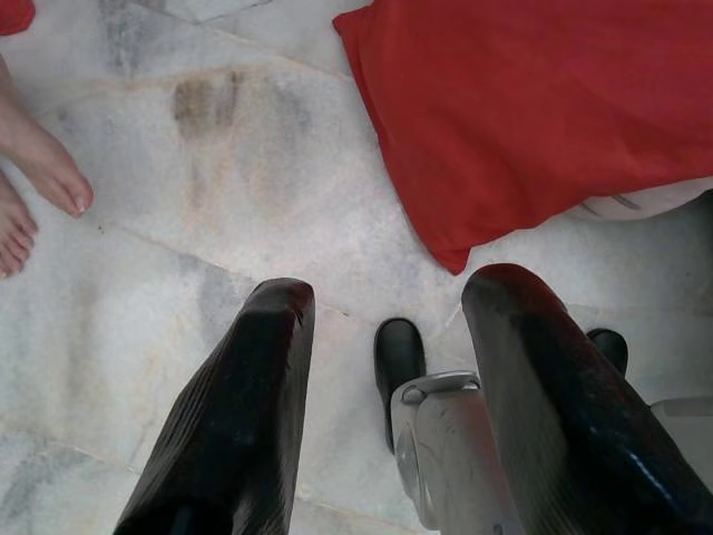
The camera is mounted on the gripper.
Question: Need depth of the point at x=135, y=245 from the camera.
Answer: Its depth is about 649 mm.

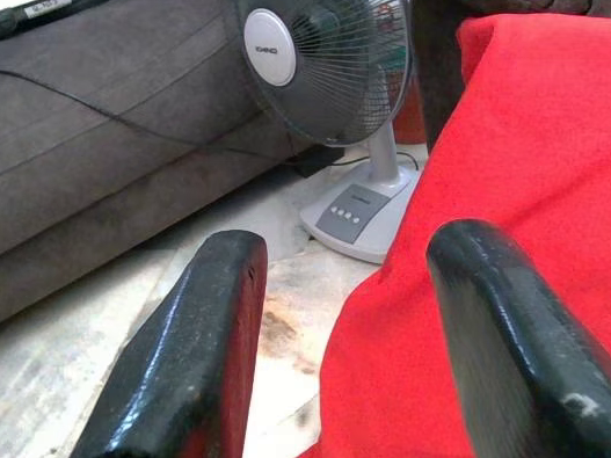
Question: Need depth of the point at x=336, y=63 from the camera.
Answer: Its depth is about 603 mm.

